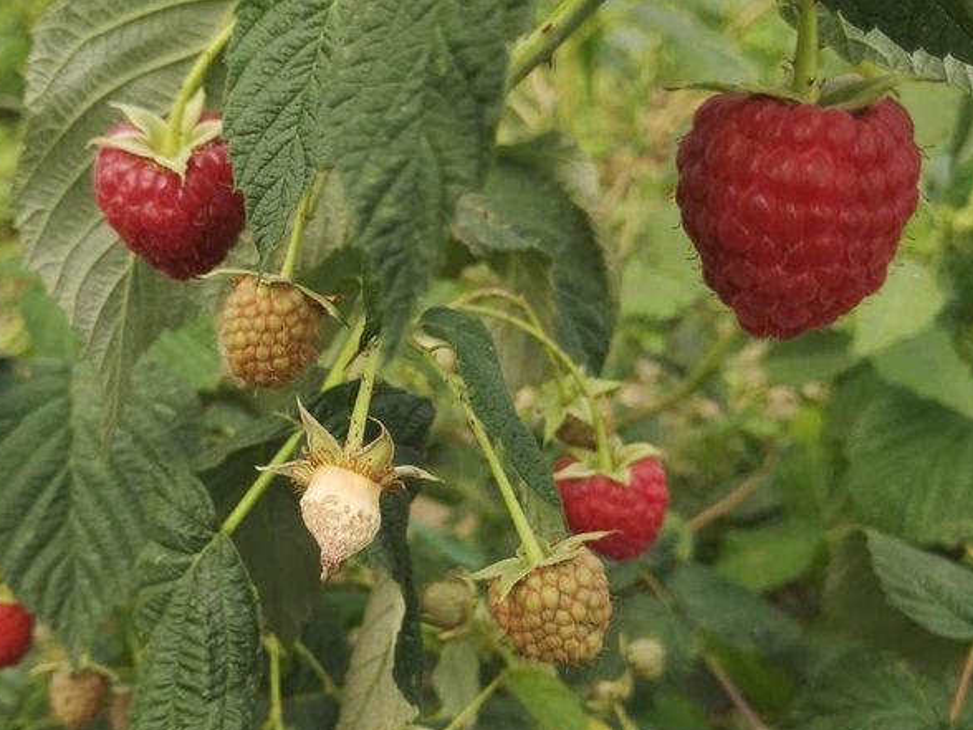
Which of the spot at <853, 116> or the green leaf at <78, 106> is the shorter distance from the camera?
the spot at <853, 116>
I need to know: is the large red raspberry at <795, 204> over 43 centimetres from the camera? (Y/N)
N
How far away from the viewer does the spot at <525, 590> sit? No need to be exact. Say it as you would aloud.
twenty centimetres
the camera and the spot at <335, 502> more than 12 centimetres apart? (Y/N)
Y
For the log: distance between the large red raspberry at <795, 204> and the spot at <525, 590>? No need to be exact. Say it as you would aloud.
five centimetres
